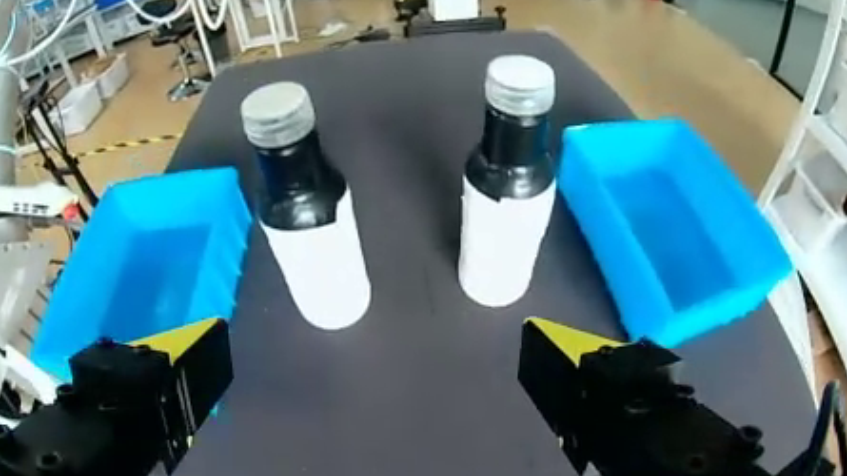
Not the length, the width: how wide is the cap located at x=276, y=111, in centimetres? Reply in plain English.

A gripper closing on the cap located at x=276, y=111 needs an opening of about 3.8 cm.

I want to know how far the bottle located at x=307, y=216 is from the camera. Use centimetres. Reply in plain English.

The bottle located at x=307, y=216 is at a depth of 23.3 cm.

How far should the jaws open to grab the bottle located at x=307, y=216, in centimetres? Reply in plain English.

The bottle located at x=307, y=216 is roughly 5.9 cm across.

